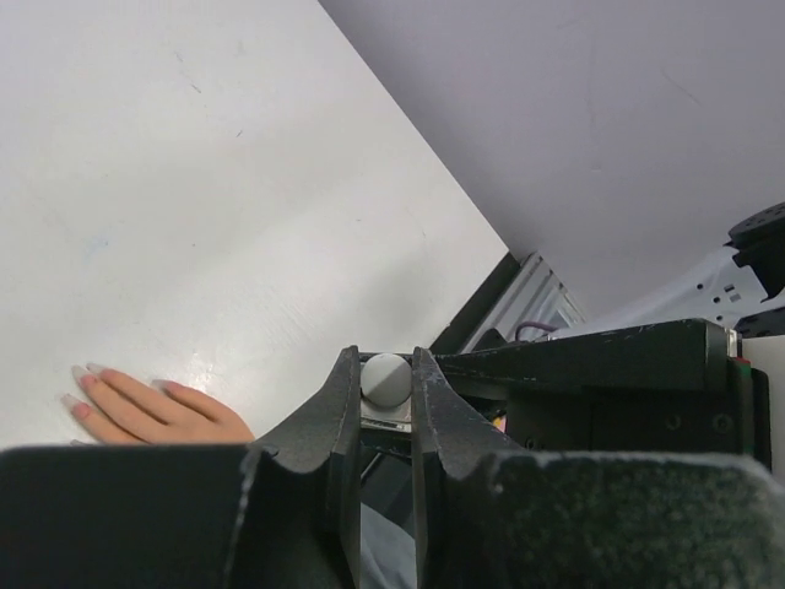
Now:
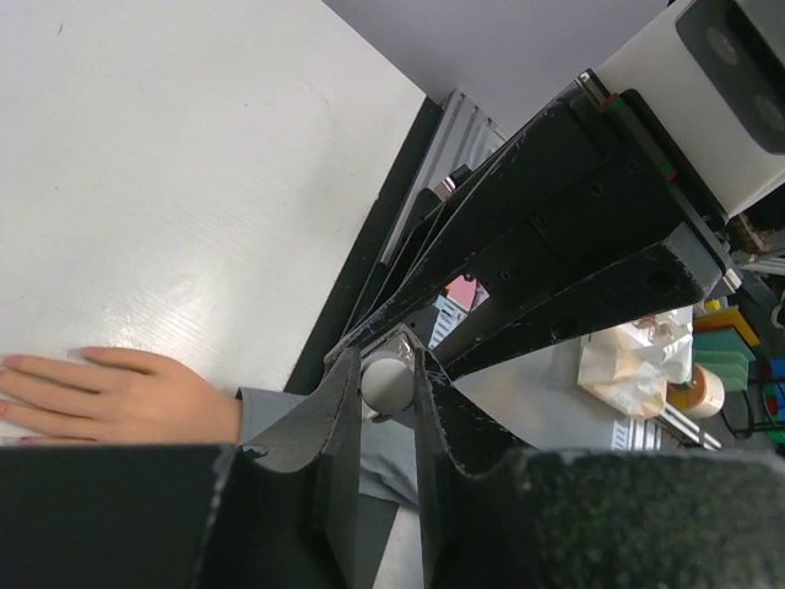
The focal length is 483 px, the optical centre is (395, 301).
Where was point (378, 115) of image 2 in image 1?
[464, 256]
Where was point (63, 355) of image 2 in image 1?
[148, 381]
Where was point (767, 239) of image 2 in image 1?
out of view
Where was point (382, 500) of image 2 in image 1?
out of view
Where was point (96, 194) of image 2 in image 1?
[221, 257]
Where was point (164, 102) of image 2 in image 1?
[296, 202]
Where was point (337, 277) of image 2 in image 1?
hidden
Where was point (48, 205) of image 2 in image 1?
[183, 256]
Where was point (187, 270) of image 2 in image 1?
[271, 340]
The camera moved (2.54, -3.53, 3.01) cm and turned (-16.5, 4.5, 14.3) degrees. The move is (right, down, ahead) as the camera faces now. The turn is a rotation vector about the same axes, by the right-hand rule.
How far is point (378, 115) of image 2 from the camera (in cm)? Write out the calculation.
Same point in image 1: (464, 256)
Lens distortion: small
Corrected for the turn = (464, 256) rotated by (16.5, -4.5, -14.3) degrees = (397, 97)
Disparity in x = 397 - 378 = 19 px
Pixels from centre = 397 - 395 = 2 px
Depth = (focal length · move right - pixels from centre · move ahead) / disparity = (483 · 2.54 - 2 · 3.01) / 19 = (1226.82 - 6.02) / 19 = 1220.8 / 19 = 64.3 cm
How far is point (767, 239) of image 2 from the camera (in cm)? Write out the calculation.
Same point in image 1: out of view, so can't triangulate
Estimated depth ≈ 174.4 cm
